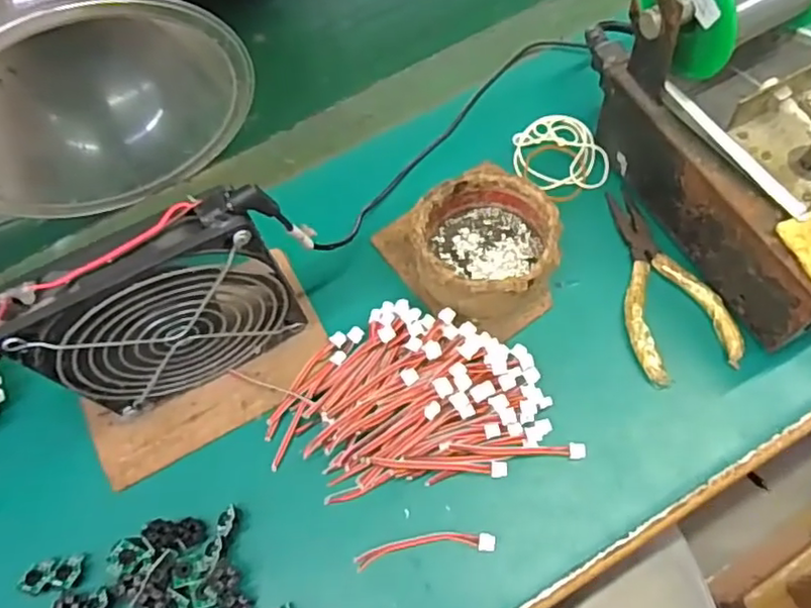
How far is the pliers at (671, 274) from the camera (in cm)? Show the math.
Edges: (612, 194), (663, 387)
Real span across the view ≈ 12.2 cm
Span in pixels = √((663 - 612)² + (387 - 194)²) = 200 px
Focal length ≈ 640 px
Distance = focal length · real span / span in pixels = 640 · 12.2 / 200 = 39.0 cm
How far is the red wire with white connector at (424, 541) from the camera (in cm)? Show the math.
Edges: (357, 557), (495, 537)
Real span across the view ≈ 7.3 cm
Span in pixels = √((495 - 357)² + (557 - 537)²) = 139 px
Distance = focal length · real span / span in pixels = 640 · 7.3 / 139 = 33.6 cm
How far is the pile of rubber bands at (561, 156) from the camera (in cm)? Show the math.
Edges: (512, 158), (608, 158)
Real span across the view ≈ 6.6 cm
Span in pixels = 608 - 512 = 96 px
Distance = focal length · real span / span in pixels = 640 · 6.6 / 96 = 44.0 cm
